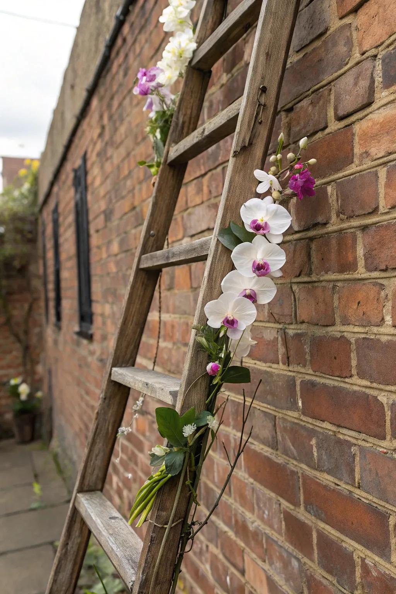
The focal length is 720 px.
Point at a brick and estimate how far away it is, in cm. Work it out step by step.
Pixel: (348, 516)
Opposite edges: (302, 485), (390, 544)
Size in pixels = sqrt((390 - 302)^2 + (544 - 485)^2) = 106 px
Real size: about 18.0 cm
Depth = focal length * real size / size in pixels = 720 * 18.0 / 106 = 122.3 cm
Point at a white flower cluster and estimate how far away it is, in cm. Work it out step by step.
Pixel: (252, 267)
Opposite edges: (209, 372), (275, 178)
Size in pixels = sqrt((275 - 209)^2 + (372 - 178)^2) = 205 px
Real size: about 32.9 cm
Depth = focal length * real size / size in pixels = 720 * 32.9 / 205 = 115.6 cm
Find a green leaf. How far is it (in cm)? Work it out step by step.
Pixel: (170, 425)
Opposite edges: (160, 406), (181, 446)
Size in pixels = sqrt((181 - 160)^2 + (446 - 406)^2) = 45 px
Real size: about 7.2 cm
Depth = focal length * real size / size in pixels = 720 * 7.2 / 45 = 115.2 cm
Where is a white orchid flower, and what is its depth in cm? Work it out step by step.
Pixel: (258, 258)
Opposite edges: (231, 256), (285, 260)
Size in pixels = sqrt((285 - 231)^2 + (260 - 256)^2) = 54 px
Real size: about 8.8 cm
Depth = focal length * real size / size in pixels = 720 * 8.8 / 54 = 117.3 cm
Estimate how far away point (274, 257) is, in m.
1.153
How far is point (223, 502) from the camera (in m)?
1.703
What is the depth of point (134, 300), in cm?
155.6
